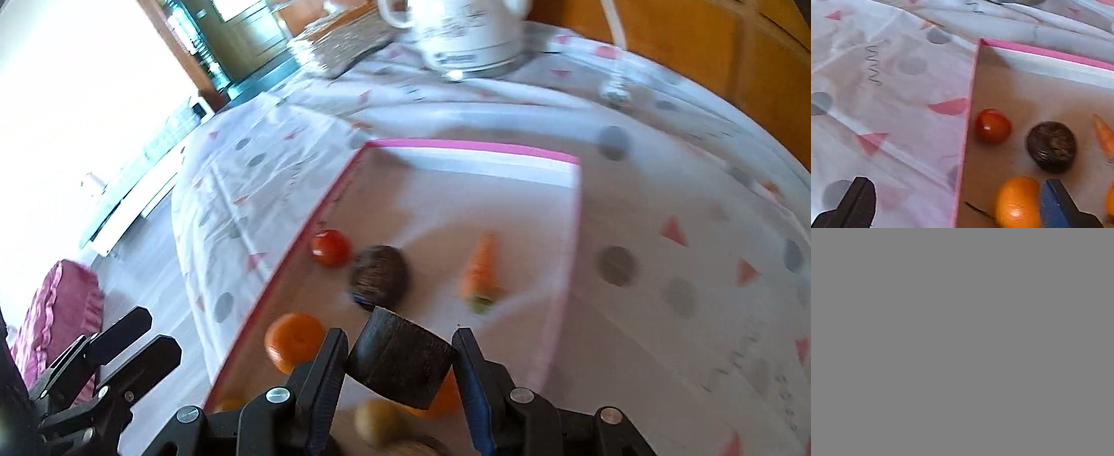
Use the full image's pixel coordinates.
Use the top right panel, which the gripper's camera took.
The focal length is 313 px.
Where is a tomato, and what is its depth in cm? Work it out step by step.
Pixel: (993, 126)
Opposite edges: (993, 108), (993, 145)
Size in the image = 145 - 108 = 37 px
Physical size: about 3.0 cm
Distance from the camera = focal length * physical size / size in the image = 313 * 3.0 / 37 = 25.4 cm
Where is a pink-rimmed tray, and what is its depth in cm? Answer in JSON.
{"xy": [958, 183], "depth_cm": 19.3}
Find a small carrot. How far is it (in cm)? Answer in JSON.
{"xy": [1106, 137], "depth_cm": 26.4}
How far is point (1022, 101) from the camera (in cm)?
30.2
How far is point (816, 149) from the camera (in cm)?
23.1
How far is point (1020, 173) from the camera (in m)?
0.241
